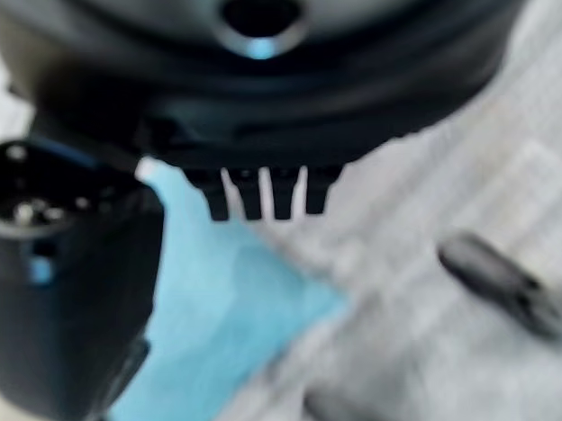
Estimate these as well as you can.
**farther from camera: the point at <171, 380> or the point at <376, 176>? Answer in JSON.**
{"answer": "point at <376, 176>"}

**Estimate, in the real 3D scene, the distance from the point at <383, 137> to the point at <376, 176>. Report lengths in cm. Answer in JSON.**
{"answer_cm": 42.4}

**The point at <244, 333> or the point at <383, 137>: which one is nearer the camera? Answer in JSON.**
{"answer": "point at <383, 137>"}

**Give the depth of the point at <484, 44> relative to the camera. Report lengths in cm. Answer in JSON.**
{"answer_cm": 4.9}

